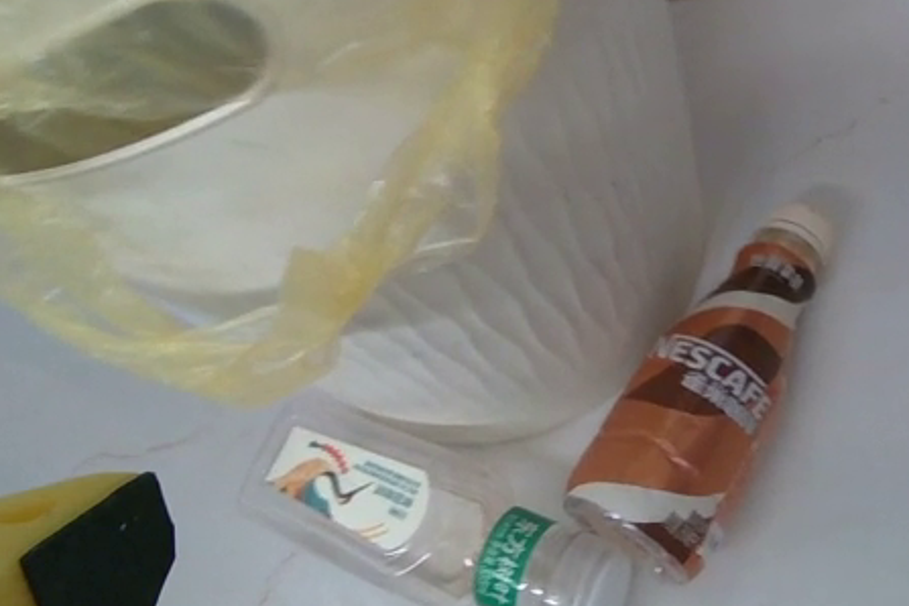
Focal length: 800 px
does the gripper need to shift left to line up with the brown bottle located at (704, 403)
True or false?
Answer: false
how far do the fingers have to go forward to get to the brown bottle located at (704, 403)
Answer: 164mm
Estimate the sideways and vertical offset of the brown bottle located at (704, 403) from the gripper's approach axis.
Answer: 55mm to the right and 116mm down
